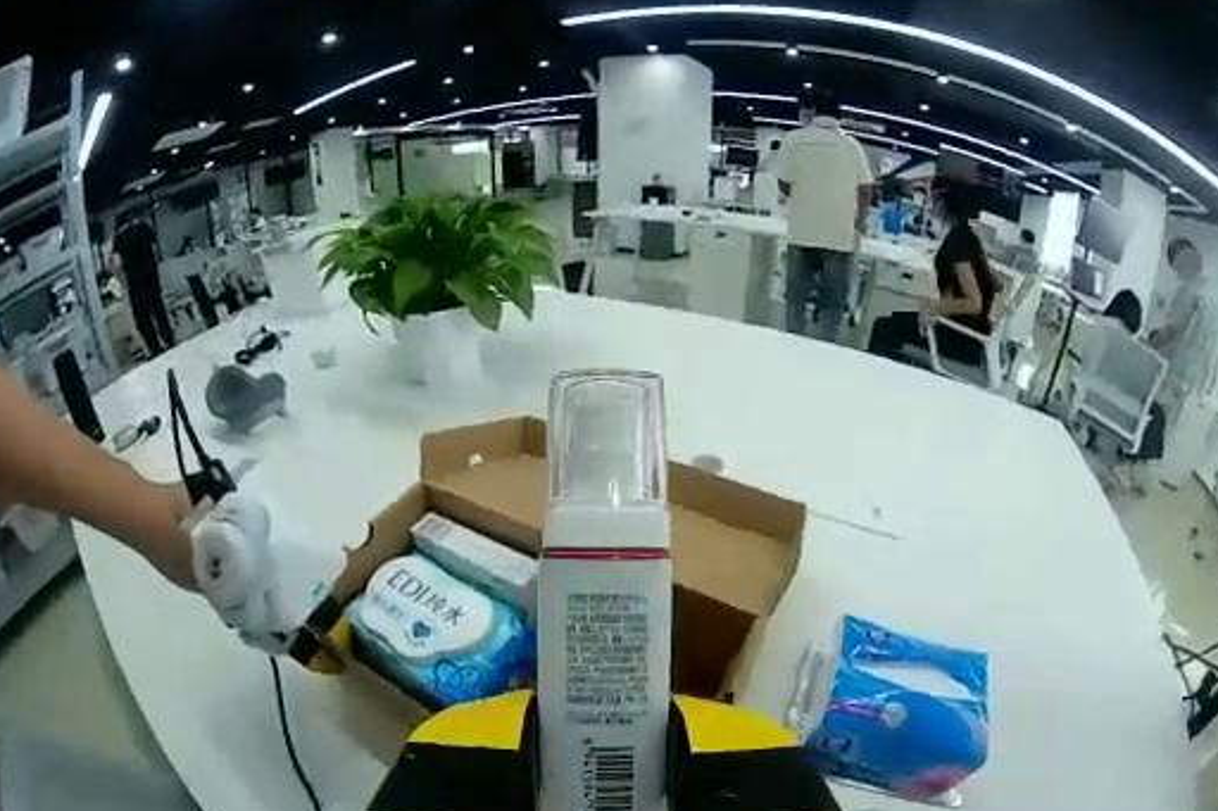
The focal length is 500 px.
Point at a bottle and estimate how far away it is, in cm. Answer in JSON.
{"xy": [605, 564], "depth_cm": 9.9}
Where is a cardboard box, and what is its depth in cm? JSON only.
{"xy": [736, 536], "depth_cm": 41.2}
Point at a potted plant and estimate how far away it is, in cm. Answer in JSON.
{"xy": [436, 262], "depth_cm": 63.4}
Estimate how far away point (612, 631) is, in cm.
9.7
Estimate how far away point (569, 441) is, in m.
0.109
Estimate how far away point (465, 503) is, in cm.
38.5
